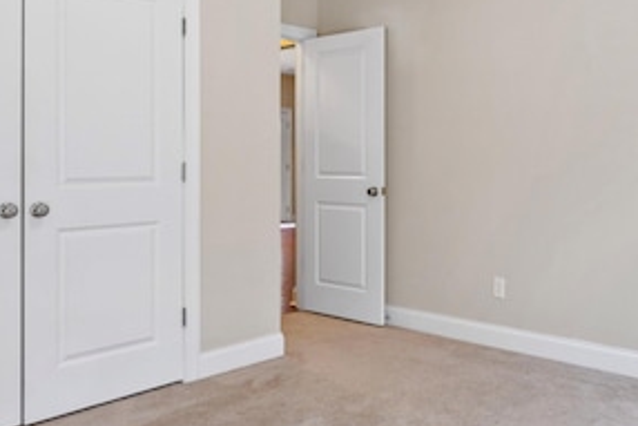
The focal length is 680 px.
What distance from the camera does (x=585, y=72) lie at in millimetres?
3562

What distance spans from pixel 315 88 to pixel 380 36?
0.70 meters

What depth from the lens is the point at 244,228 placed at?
12.6 ft

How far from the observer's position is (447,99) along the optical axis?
430 cm

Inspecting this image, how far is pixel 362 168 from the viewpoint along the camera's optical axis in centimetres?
474

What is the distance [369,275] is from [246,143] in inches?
57.1

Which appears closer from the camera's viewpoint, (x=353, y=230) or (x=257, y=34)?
(x=257, y=34)

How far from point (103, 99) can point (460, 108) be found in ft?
7.05

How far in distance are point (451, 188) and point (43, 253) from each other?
7.88ft

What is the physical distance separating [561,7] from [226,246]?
229 cm

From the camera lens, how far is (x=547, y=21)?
3717mm

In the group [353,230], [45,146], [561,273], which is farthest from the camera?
[353,230]

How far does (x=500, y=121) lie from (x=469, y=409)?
5.77 ft

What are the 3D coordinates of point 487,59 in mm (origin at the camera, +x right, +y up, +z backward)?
(1048, 956, -4044)

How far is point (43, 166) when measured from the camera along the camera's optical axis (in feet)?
10.1

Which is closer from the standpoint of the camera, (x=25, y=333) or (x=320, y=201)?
(x=25, y=333)

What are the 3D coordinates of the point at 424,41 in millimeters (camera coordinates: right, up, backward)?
(716, 1153, -4402)

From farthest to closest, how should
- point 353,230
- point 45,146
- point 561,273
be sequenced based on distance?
point 353,230 → point 561,273 → point 45,146

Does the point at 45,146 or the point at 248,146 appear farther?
the point at 248,146

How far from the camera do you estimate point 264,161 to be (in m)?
3.89

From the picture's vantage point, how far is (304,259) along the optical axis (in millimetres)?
5223

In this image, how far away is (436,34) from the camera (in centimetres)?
433

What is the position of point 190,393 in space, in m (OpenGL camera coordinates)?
(-0.60, -0.86, -3.45)
